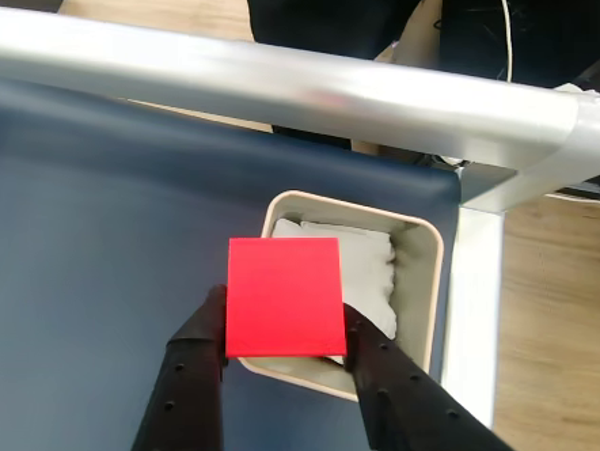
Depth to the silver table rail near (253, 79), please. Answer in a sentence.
From where the picture was taken, the silver table rail near (253, 79) is about 14.4 centimeters away.
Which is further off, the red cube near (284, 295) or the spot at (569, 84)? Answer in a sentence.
Given the red cube near (284, 295) and the spot at (569, 84), the farther one from the lens is the spot at (569, 84).
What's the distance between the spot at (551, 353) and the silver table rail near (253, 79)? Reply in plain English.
Straight-line distance, the spot at (551, 353) to the silver table rail near (253, 79): 111.6 centimeters.
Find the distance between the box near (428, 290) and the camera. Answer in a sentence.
The box near (428, 290) appears at a camera distance of 14.8 centimeters.
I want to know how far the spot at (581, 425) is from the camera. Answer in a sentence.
From the lens, the spot at (581, 425) is about 91.8 centimeters away.
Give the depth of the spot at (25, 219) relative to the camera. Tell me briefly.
The depth of the spot at (25, 219) is 21.9 centimeters.
